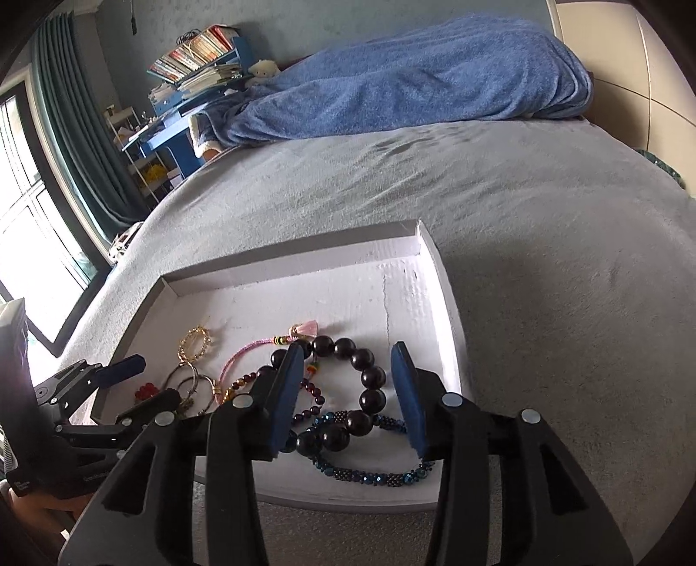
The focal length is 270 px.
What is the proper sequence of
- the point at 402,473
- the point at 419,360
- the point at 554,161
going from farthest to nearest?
the point at 554,161, the point at 419,360, the point at 402,473

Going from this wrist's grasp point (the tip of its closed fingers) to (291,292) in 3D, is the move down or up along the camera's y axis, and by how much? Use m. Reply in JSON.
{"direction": "up", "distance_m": 0.031}

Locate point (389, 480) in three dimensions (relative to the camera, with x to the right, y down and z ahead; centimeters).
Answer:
(2.2, 9.8, 10.8)

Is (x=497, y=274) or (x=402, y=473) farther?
(x=497, y=274)

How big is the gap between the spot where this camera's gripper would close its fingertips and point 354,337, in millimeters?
52

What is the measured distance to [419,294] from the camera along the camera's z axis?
19.1 cm

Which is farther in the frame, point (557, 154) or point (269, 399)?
point (557, 154)

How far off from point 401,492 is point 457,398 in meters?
0.074

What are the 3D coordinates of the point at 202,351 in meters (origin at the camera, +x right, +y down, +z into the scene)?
(-0.124, 0.057, 0.206)

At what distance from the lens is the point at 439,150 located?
1.326ft

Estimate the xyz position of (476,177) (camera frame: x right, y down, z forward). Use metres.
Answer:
(0.179, -0.147, 0.312)

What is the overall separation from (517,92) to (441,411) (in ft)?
2.615

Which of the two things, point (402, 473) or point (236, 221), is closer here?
point (402, 473)

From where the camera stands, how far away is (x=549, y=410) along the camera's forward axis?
10.7cm

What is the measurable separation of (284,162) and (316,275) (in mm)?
444

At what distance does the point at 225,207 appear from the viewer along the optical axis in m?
0.461

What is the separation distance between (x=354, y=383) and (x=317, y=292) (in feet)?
0.290

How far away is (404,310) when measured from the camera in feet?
0.606

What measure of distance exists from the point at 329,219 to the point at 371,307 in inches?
6.40

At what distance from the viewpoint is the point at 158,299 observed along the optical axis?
10.01 inches

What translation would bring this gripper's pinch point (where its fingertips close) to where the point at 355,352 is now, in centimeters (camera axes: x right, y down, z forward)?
(0.5, 0.4, 3.1)

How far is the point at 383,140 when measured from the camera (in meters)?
0.521

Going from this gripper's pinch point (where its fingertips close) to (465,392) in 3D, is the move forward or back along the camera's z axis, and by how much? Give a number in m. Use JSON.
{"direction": "back", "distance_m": 0.025}

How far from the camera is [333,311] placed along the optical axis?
0.203 meters

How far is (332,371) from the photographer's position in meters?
0.166

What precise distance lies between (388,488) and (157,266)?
454mm

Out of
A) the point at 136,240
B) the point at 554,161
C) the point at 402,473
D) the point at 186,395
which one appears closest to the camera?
the point at 402,473
